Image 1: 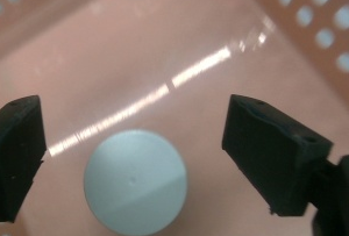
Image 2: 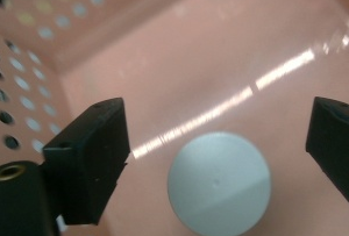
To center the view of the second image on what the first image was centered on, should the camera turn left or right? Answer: right
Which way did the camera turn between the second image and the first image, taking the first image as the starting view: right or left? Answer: left
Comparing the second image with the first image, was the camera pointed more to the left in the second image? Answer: yes
